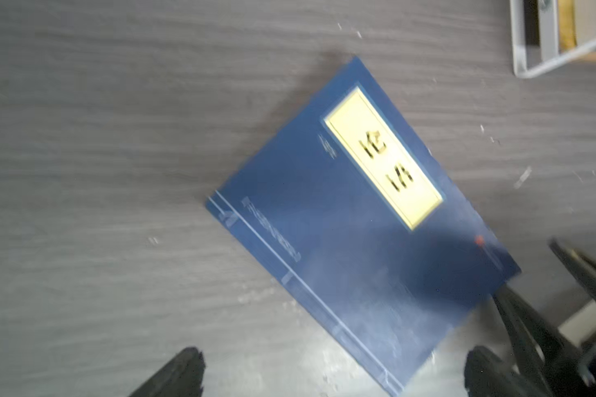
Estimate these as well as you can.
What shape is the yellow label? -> A long rectangle
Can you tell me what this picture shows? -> A blue book with a yellow label bearing dark characters lies at an angle on a grey wood-grain surface, with dark gripper parts at the bottom edge and part of a white-edged object in the top right corner.
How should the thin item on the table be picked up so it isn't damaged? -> Grip it gently without bending it
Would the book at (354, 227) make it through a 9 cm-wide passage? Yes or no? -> No.
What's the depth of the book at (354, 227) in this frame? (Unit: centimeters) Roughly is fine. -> The camera is separated from the book at (354, 227) by 18 cm.
